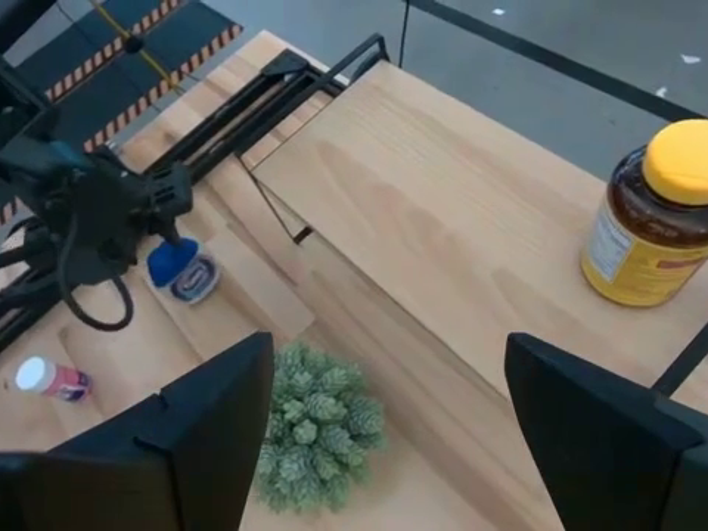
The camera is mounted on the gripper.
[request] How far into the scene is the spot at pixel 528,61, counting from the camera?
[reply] around 172.7 cm
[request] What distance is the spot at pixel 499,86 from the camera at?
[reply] around 170.6 cm
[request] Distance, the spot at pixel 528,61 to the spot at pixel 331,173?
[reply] around 154.4 cm
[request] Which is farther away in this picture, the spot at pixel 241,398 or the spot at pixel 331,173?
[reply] the spot at pixel 331,173
